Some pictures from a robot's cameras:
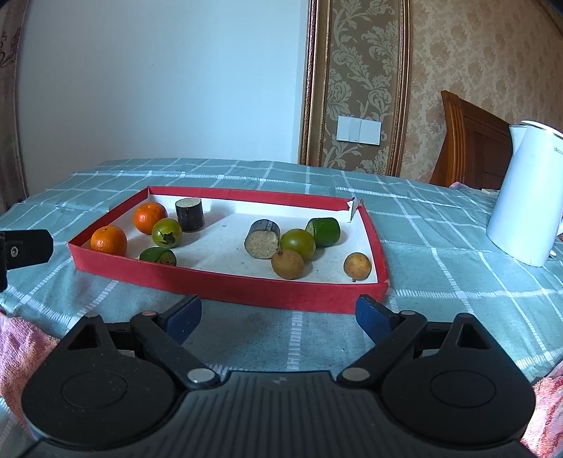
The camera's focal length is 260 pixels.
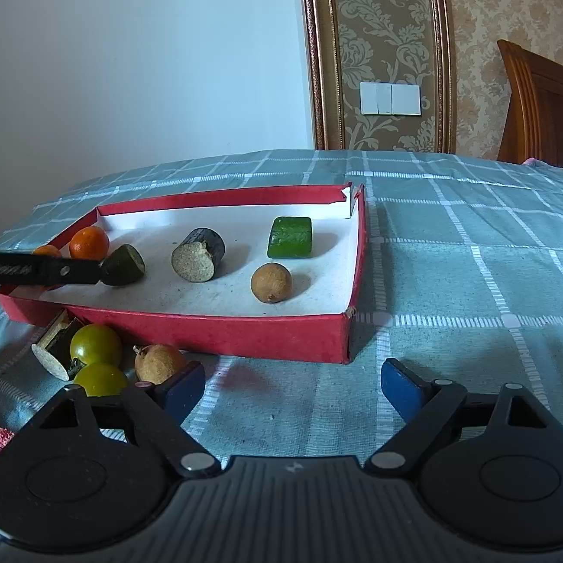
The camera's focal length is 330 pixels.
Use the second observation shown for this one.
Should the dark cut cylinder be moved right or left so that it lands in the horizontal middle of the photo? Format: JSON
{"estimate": "right"}
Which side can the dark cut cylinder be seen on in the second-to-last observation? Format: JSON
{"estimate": "left"}
